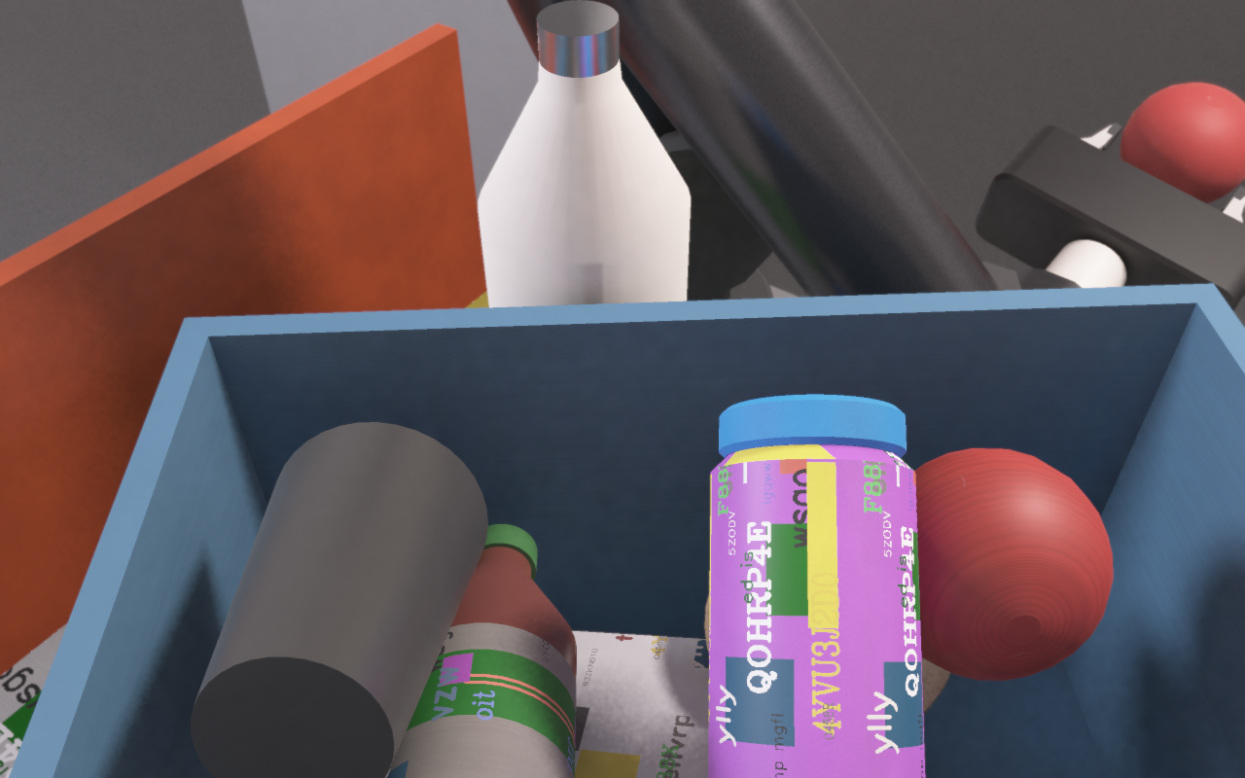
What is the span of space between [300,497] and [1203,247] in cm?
54.0

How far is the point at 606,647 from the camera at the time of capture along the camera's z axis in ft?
1.463

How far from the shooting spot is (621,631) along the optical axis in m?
0.558

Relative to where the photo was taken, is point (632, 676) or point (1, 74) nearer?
point (632, 676)

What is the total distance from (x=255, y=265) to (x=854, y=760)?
595 millimetres

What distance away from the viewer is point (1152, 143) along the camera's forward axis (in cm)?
69.9

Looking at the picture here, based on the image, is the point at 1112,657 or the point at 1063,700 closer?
the point at 1112,657

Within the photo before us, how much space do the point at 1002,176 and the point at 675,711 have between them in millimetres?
416

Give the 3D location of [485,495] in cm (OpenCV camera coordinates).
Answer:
(-6.0, 4.7, 48.2)

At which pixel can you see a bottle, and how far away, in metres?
(498, 679), 0.366 metres

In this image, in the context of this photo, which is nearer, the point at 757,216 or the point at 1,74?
the point at 757,216

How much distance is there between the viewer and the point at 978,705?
1.773 feet

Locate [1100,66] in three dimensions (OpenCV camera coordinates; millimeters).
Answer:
(1266, -854, 2916)

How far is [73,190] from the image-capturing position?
2.523 metres

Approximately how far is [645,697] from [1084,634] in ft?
0.534

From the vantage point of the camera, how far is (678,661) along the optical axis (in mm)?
432

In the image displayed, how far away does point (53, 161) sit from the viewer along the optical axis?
2612 millimetres

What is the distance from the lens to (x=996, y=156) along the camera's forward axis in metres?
2.600
